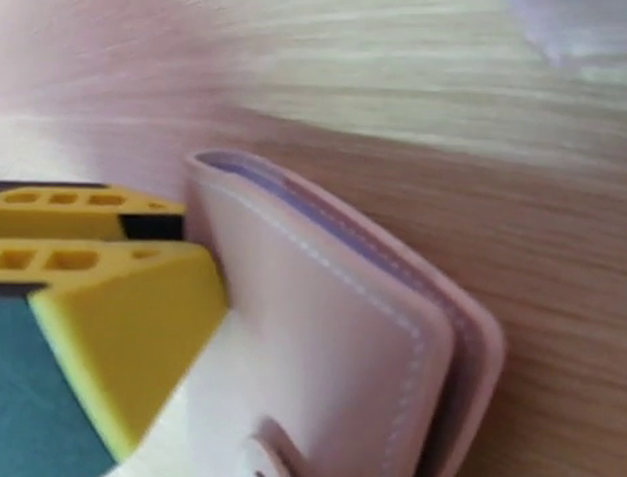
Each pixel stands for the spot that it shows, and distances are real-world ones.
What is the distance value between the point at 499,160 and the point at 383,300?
0.084 ft

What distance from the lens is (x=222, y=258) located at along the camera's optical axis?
0.11 m

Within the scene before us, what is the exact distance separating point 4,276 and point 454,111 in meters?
0.08

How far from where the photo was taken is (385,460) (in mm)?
79

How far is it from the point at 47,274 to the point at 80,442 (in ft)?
0.10

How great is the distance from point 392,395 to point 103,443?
53 millimetres

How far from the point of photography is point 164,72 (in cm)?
14.0

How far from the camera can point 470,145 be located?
80 mm

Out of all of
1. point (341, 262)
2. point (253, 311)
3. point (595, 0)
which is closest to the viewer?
point (595, 0)

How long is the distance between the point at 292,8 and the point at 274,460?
8.3cm

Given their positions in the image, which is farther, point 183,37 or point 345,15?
point 183,37

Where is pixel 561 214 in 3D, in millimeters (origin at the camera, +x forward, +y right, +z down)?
(71, 33, -3)

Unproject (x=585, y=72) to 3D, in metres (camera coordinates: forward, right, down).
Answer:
(0.064, 0.034, -0.021)

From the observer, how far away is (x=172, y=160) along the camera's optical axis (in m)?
0.15

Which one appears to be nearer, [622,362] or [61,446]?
[622,362]

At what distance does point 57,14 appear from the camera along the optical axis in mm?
199

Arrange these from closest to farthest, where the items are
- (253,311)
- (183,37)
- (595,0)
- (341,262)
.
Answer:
(595,0), (341,262), (253,311), (183,37)

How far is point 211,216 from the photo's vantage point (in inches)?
4.39

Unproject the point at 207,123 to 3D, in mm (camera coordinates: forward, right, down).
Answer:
(130, -25, -27)

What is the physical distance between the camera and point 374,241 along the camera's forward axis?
0.09 meters

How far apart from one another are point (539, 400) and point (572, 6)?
5.7cm

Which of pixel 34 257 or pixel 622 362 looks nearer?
pixel 622 362

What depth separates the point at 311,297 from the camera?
88 mm
